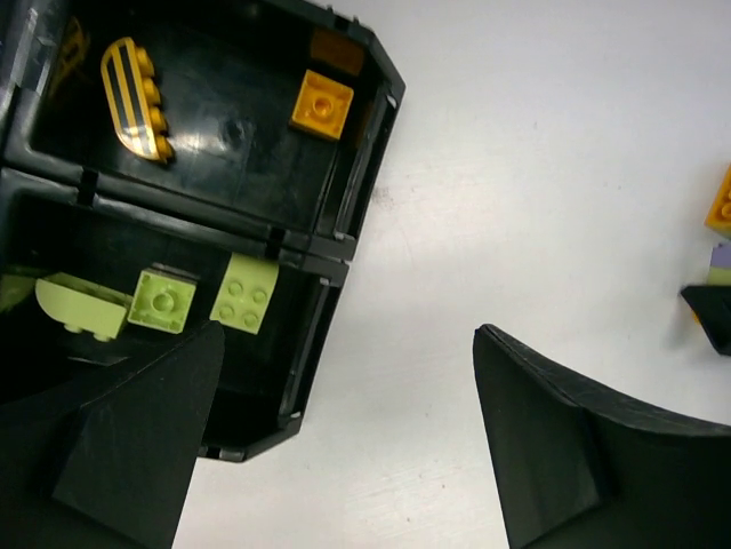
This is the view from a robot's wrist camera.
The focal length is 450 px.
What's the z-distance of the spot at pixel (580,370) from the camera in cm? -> approximately 39 cm
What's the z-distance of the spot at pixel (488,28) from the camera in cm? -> approximately 33 cm
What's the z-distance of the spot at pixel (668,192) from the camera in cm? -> approximately 39 cm
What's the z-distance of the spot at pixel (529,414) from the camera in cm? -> approximately 10 cm
